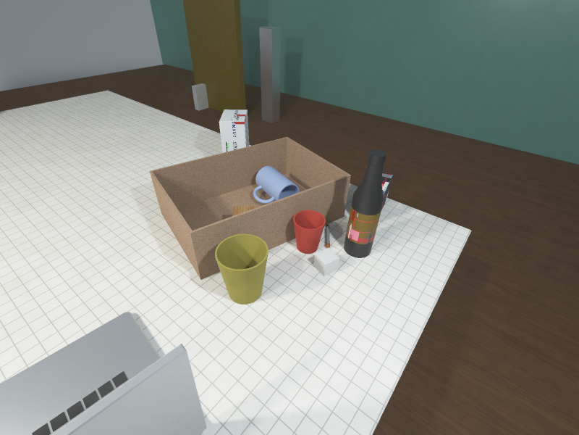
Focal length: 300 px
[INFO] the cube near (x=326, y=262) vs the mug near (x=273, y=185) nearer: the cube
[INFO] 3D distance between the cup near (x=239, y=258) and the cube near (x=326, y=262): 0.17 m
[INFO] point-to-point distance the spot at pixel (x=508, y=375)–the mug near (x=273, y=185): 1.07 m
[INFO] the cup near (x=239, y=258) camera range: 0.57 m
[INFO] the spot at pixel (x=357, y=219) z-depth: 0.60 m
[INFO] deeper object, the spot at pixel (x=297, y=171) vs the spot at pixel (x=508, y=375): the spot at pixel (x=508, y=375)
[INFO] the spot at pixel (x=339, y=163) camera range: 2.33 m
